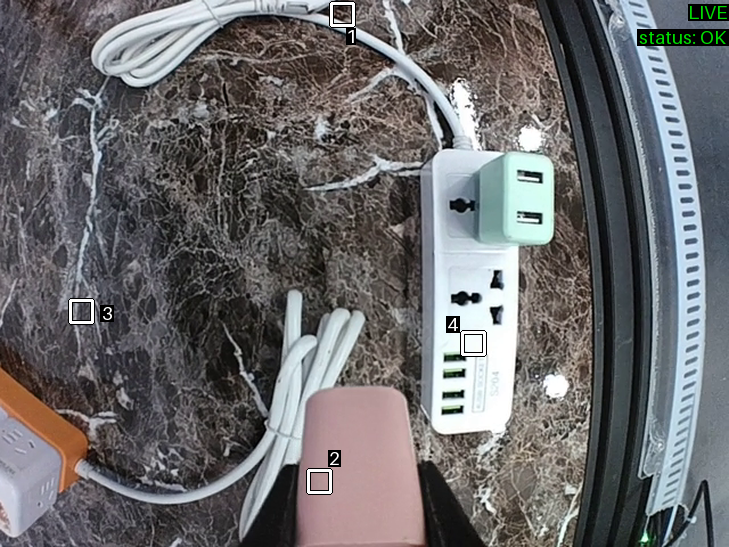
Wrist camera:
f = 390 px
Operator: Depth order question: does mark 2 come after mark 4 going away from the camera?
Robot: No
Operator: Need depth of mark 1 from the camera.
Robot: ~222 mm
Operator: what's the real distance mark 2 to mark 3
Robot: ~243 mm
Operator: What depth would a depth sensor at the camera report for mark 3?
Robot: ~229 mm
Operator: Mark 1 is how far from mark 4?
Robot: ~224 mm
